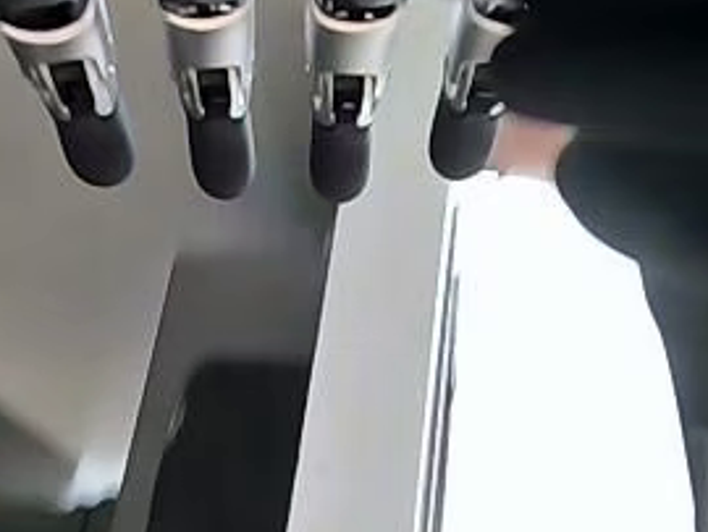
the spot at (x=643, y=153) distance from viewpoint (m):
0.060
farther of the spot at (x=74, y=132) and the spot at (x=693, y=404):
spot at (x=74, y=132)
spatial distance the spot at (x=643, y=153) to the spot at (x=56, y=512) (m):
0.639
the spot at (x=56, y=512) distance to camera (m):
0.611
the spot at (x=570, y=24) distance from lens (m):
0.061
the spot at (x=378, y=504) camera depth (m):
0.331
